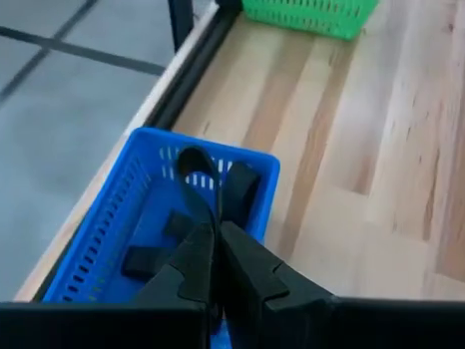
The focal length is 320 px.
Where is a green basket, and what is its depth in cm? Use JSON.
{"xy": [334, 18], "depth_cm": 33.8}
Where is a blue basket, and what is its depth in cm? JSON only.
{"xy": [139, 195], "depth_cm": 26.5}
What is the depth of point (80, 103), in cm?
157.9
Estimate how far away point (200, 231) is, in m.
0.10
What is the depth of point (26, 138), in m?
1.51
